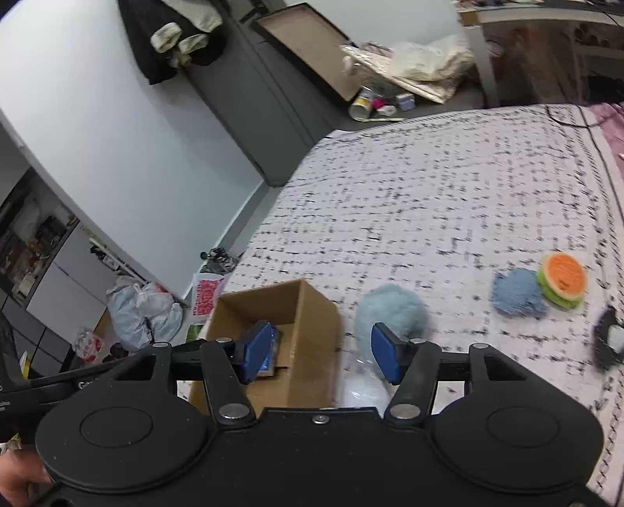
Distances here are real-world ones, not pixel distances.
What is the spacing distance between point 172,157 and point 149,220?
1.155 feet

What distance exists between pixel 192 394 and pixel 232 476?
0.340 metres

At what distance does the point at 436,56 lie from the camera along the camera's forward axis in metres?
0.645

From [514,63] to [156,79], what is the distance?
1.520 metres

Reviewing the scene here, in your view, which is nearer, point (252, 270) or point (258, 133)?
point (252, 270)

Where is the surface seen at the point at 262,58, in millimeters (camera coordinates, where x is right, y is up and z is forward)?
(-265, 915, 1097)

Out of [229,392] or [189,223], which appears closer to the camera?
[229,392]

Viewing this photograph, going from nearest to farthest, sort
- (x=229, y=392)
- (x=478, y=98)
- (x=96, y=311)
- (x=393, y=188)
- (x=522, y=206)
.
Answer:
1. (x=229, y=392)
2. (x=522, y=206)
3. (x=393, y=188)
4. (x=478, y=98)
5. (x=96, y=311)

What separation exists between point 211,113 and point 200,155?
0.280 metres

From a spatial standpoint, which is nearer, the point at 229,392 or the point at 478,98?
the point at 229,392

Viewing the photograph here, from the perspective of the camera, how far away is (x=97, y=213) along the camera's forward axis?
1.037m

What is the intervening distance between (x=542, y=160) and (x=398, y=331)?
1.197 ft

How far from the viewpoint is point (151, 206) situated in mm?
1259

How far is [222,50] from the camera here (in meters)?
1.076

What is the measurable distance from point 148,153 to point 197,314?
32.92 inches

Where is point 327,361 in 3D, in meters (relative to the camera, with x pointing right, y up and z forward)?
(0.009, -0.122, 0.326)

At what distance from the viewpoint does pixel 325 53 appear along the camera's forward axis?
0.798 m

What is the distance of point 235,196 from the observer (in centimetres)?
166.3

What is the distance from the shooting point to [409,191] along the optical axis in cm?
47.5

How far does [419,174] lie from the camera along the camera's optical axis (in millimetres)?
489

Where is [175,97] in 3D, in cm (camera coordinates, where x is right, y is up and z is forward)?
(-79.2, 87.5, 127.4)

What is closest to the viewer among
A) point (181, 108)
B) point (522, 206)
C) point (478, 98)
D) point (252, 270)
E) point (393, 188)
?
point (522, 206)

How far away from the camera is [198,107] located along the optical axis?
1.403 metres
